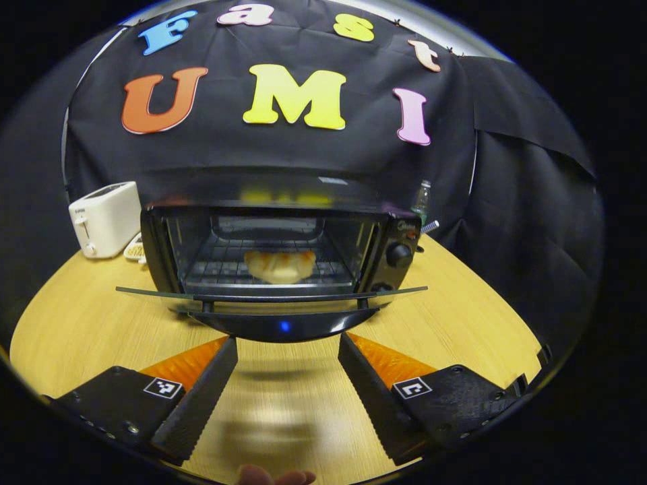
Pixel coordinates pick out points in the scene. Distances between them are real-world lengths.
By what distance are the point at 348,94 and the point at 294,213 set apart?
2.171 ft

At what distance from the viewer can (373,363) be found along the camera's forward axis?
0.102 m

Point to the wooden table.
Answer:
(87, 324)

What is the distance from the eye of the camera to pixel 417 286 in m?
0.405

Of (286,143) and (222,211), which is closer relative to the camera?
(222,211)

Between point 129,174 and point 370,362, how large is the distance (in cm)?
77.9

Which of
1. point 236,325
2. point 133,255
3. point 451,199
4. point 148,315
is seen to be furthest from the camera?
point 451,199

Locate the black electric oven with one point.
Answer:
[269, 249]

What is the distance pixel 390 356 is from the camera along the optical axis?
0.357ft

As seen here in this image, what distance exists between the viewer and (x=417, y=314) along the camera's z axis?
33.0 centimetres

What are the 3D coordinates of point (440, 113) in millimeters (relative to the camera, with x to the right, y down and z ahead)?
(517, -604, 643)

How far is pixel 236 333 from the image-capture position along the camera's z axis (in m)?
0.122

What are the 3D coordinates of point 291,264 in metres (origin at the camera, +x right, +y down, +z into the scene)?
(-0.039, 0.031, 0.264)

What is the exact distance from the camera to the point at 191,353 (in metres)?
0.094

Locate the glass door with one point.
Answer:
[269,294]

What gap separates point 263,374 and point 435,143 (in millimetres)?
962

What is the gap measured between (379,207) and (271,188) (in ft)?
0.456

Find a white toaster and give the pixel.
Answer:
(103,217)

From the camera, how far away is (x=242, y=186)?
0.261 metres

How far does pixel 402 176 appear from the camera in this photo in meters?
0.732

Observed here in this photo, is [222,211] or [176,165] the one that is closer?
[222,211]
